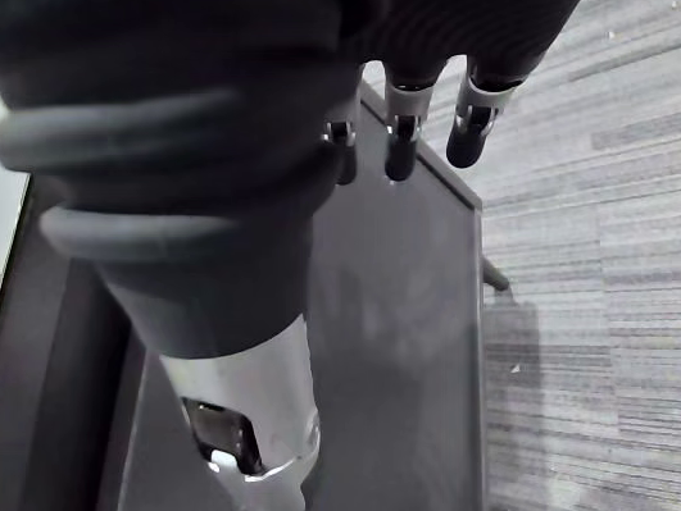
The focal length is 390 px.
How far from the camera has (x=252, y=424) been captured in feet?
0.223

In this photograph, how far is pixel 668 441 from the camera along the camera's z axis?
48.7cm

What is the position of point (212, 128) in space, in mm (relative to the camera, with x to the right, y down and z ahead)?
(-15, -15, 44)

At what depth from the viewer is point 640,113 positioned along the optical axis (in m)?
0.583

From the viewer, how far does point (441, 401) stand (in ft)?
0.990

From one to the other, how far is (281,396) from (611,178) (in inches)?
27.03

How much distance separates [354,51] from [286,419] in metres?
0.067

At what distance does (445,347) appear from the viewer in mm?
319

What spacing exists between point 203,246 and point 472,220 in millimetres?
390

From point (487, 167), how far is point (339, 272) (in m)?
0.601

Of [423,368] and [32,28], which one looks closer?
[32,28]

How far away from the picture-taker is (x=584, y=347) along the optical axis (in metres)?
0.565

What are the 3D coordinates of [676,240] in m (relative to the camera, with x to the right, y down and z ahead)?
(0.460, -0.021, 0.525)

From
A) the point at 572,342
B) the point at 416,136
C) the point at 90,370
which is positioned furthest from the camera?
the point at 572,342

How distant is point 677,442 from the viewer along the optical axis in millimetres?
480

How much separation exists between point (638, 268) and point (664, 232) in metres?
0.060

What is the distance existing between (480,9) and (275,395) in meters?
0.079

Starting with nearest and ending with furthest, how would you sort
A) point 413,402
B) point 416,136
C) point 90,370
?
point 90,370, point 416,136, point 413,402

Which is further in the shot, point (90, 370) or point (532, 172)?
point (532, 172)

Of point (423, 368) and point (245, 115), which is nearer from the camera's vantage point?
point (245, 115)

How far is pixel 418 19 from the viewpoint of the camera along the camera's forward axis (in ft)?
0.239

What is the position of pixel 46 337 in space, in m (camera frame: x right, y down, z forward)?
(-0.076, 0.021, 0.101)

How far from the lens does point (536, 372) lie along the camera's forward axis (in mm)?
594
